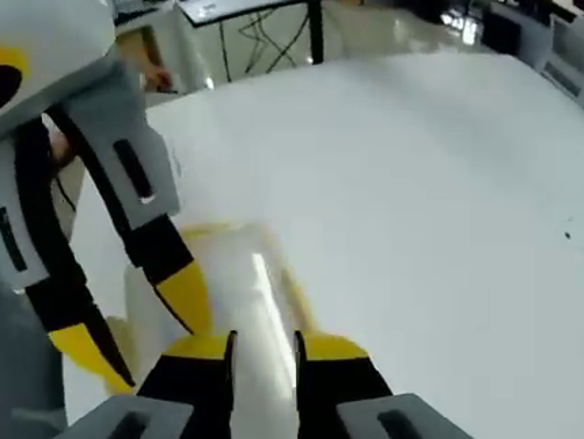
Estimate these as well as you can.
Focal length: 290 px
From the viewpoint, the surface at x=387, y=146 is farther than the surface at x=431, y=212 by approximately 6.6 cm.
Of the surface at x=450, y=343 and the surface at x=439, y=272, the camera is closer to the surface at x=450, y=343.
Judging by eye, the surface at x=478, y=170 is 31.3 cm from the camera.
The z-distance from the camera to the surface at x=109, y=264 is 25.5 cm.
A string stretched from the surface at x=265, y=397 to the surface at x=109, y=264 would measure 20.4 cm.
From where the picture was taken, the surface at x=265, y=397 is about 18.4 cm away.
The surface at x=387, y=146 and the surface at x=478, y=170 sit about 12.9 cm from each other.
